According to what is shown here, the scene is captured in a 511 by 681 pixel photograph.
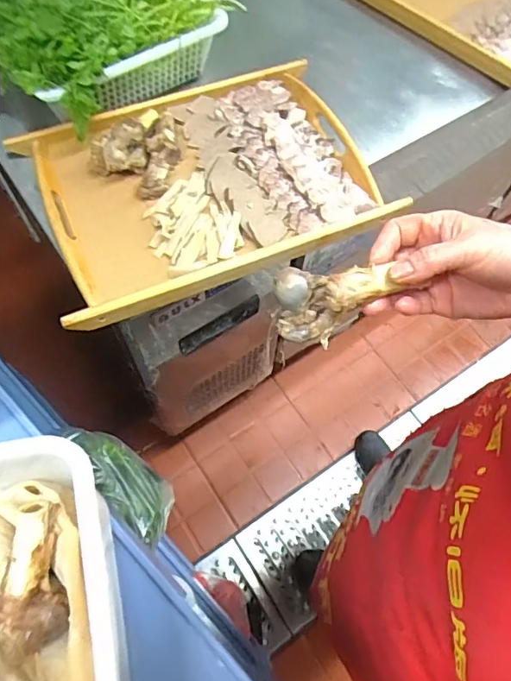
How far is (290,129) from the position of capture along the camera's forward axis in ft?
2.096

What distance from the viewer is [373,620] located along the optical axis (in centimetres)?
46.4

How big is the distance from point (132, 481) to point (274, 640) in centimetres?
64.1

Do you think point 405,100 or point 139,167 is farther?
point 405,100

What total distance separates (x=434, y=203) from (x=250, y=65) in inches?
18.37

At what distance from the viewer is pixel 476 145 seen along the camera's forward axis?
824 mm

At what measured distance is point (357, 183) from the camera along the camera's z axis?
24.27 inches

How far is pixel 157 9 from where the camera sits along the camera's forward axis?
61.9 centimetres

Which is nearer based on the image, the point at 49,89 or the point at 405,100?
the point at 49,89

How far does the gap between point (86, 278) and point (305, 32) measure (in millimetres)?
498

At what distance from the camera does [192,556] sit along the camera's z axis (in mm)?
1128

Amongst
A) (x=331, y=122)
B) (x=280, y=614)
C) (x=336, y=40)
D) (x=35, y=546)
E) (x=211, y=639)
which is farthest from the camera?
(x=280, y=614)

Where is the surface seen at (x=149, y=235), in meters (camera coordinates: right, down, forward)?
(-0.123, -0.122, 0.578)

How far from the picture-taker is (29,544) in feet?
1.033

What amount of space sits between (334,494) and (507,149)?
0.825 m

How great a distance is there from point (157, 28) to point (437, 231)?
19.25 inches

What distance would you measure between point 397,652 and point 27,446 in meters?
0.327

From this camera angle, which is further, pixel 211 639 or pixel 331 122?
pixel 331 122

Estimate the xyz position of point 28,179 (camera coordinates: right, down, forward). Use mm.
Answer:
(-274, -194, 603)

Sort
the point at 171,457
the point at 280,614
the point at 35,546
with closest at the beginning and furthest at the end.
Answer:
the point at 35,546, the point at 280,614, the point at 171,457

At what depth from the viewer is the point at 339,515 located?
3.873ft

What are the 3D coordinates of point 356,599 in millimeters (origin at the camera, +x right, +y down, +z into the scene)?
(106, 269, 519)

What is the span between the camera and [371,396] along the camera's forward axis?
1.310 m
